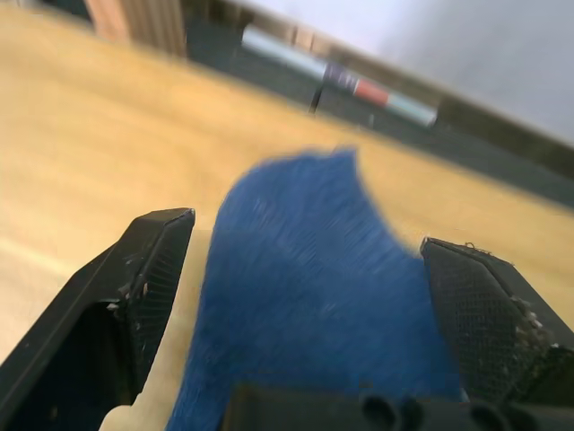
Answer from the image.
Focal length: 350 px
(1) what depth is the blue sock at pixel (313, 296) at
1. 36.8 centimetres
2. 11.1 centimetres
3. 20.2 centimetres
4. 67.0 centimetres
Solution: 2
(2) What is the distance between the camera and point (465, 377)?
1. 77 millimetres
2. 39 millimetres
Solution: 1
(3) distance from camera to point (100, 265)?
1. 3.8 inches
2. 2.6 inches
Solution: 2
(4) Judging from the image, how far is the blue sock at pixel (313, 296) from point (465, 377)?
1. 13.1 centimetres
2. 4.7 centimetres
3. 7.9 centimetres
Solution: 2
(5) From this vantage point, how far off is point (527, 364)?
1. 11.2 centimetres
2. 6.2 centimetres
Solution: 2
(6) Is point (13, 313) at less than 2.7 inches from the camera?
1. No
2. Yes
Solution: 1
